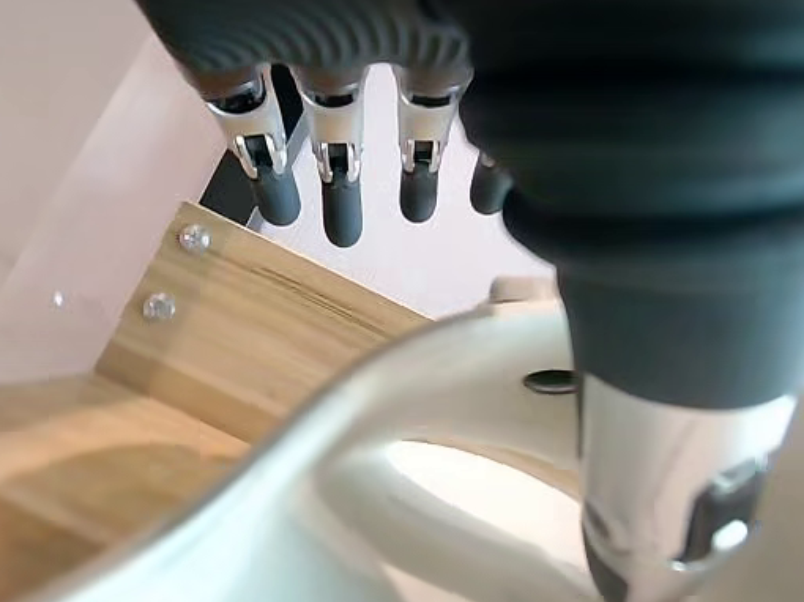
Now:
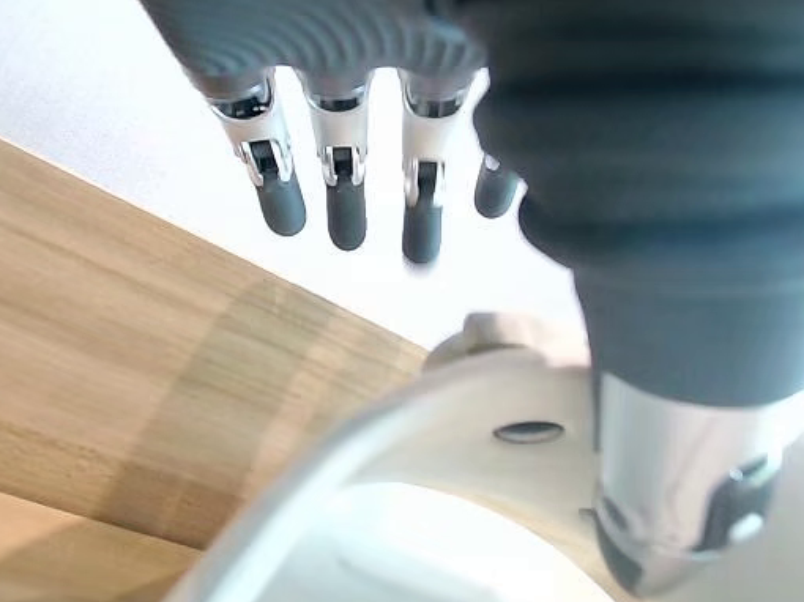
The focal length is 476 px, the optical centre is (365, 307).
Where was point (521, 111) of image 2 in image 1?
on the gripper
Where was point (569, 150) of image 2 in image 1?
on the gripper
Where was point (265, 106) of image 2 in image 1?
on the gripper
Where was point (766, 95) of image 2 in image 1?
on the gripper
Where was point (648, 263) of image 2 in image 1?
on the gripper
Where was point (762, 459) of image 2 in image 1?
on the gripper
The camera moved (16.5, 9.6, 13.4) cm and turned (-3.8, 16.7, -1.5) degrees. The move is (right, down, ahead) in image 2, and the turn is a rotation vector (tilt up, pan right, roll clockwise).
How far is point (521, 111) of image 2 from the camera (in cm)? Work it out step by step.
Same point in image 1: it moves with the camera, so can't triangulate
Depth ~ 5.3 cm
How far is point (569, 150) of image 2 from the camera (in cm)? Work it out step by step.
Same point in image 1: it moves with the camera, so can't triangulate
Depth ~ 5.1 cm
